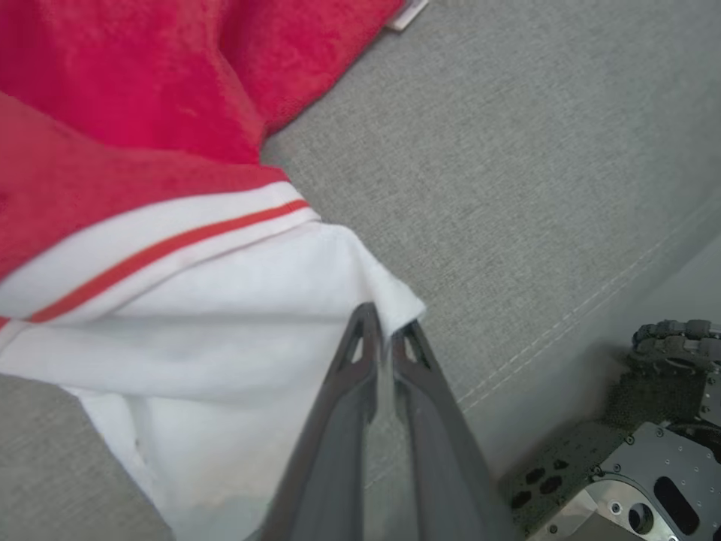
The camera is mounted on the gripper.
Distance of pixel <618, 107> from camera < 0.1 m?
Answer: Nope.
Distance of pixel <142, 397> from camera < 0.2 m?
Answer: Yep.
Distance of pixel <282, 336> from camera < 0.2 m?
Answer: Yep.
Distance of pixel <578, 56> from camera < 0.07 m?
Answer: Nope.
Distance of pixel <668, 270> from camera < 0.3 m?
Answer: Yep.
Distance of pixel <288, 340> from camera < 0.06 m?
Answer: Nope.
